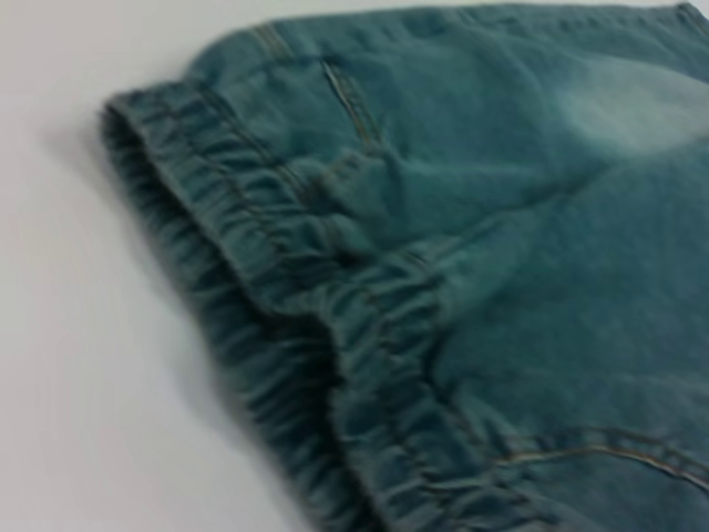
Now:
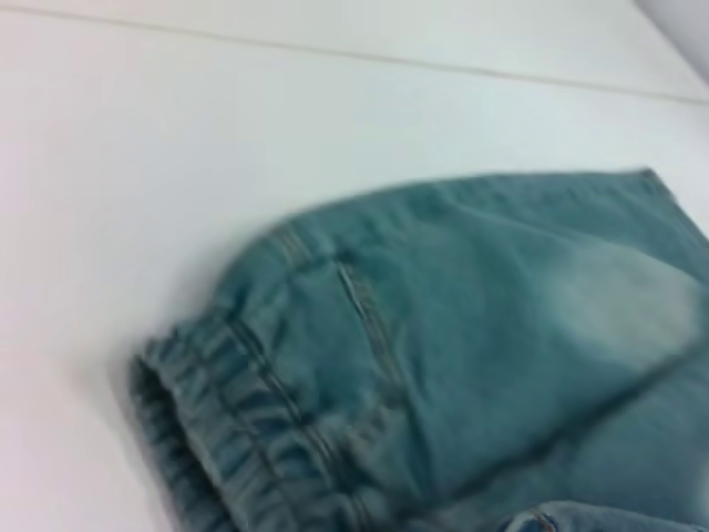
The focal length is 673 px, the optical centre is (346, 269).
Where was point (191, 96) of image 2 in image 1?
out of view
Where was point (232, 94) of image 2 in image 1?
out of view
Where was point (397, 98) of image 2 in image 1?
out of view
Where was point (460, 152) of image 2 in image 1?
out of view
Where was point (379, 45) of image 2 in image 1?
out of view
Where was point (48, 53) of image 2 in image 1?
out of view
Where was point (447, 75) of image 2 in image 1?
out of view
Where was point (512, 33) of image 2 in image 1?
out of view
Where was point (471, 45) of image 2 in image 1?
out of view
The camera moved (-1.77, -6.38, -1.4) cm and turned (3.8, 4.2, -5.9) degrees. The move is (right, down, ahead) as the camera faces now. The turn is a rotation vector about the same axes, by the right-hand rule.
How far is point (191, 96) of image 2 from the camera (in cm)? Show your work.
In image 1: out of view, so can't triangulate
Depth: about 34.7 cm
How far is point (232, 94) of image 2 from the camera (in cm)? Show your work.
In image 1: out of view, so can't triangulate
Depth: about 36.5 cm
